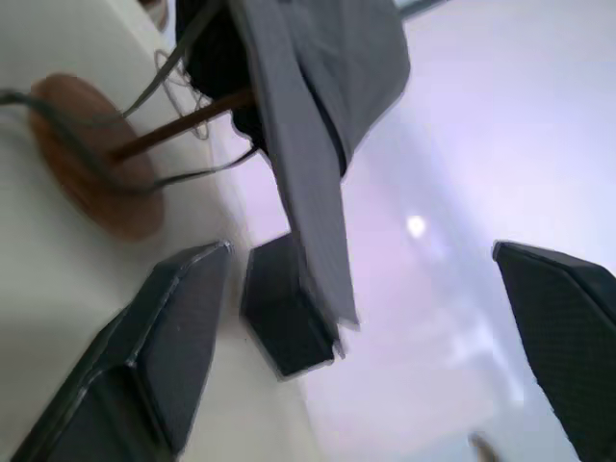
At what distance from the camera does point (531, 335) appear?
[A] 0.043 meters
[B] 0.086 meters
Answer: B
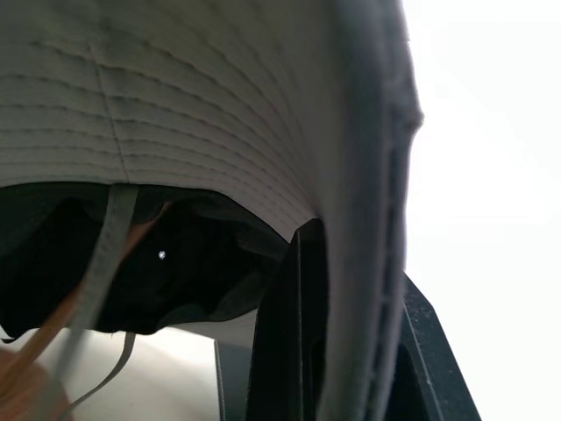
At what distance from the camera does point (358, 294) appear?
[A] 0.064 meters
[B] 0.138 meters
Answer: A
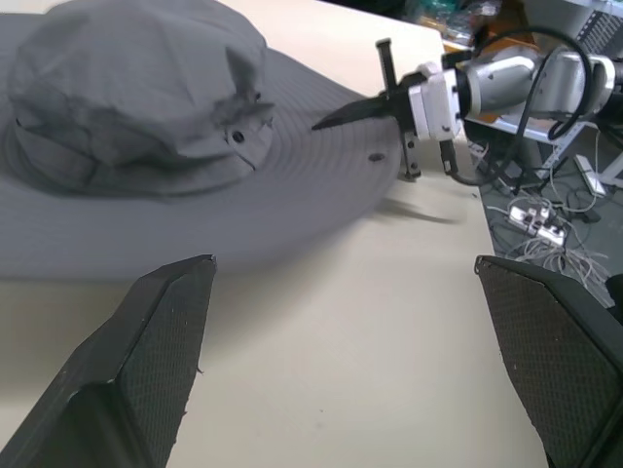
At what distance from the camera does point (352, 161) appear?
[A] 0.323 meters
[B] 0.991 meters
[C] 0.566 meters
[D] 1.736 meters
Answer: A
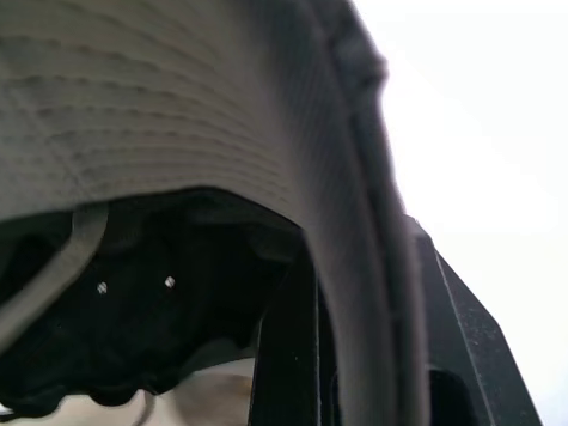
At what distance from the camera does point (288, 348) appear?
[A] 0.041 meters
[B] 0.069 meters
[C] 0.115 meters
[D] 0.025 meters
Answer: B
